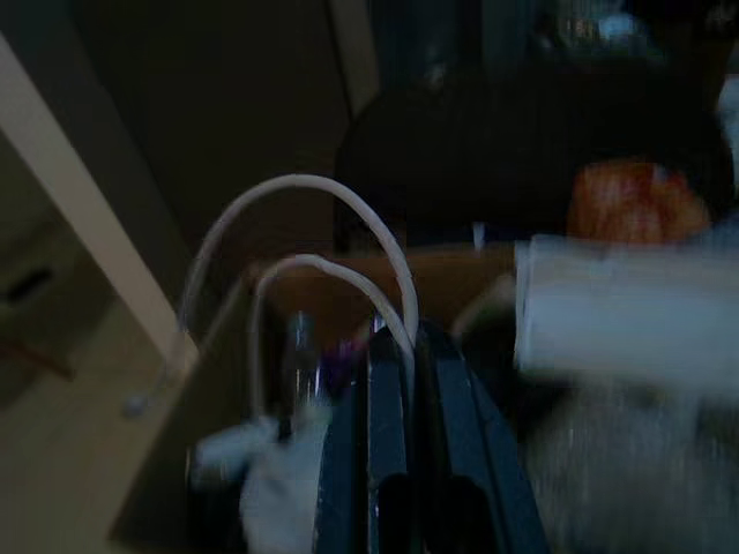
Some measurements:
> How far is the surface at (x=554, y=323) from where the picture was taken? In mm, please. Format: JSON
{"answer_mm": 314}
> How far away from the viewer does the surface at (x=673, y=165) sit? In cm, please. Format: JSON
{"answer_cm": 42.5}
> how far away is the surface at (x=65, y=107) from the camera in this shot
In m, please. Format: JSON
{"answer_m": 0.831}
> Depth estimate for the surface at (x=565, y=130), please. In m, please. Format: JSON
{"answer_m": 0.462}
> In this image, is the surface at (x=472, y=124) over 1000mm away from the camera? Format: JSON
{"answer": false}
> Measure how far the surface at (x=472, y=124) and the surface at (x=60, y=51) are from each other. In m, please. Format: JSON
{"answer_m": 0.772}
